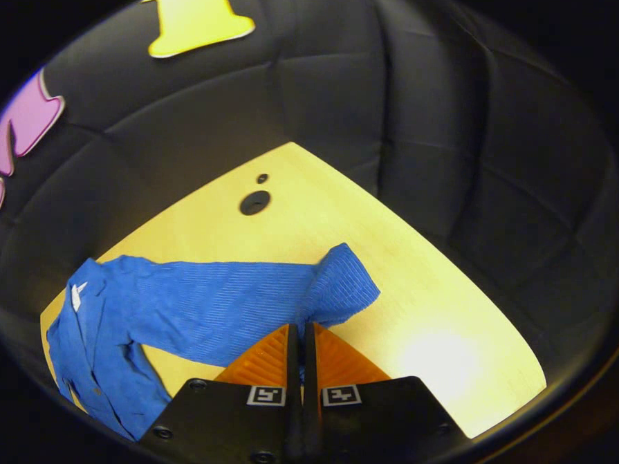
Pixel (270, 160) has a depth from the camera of 408 mm.
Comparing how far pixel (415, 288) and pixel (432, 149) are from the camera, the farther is pixel (432, 149).
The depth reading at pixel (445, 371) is 131 mm.
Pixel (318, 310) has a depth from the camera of 164 mm.
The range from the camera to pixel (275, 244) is 271 mm.
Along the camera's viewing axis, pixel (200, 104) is 272 mm out.
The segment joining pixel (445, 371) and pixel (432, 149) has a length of 527 mm.
